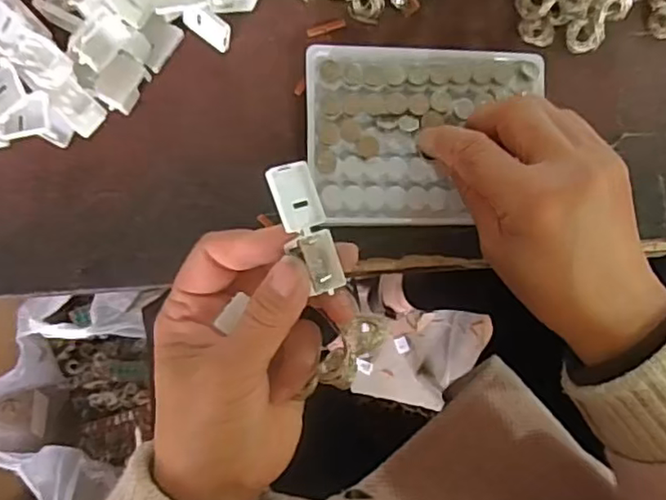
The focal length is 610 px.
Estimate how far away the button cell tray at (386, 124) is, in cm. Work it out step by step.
Endpoints: (305, 94), (544, 94)
Physical size ≈ 13.0 cm
Apparent size = 544 - 305 = 239 px
Depth = focal length · physical size / apparent size = 610 · 13.0 / 239 = 33.2 cm
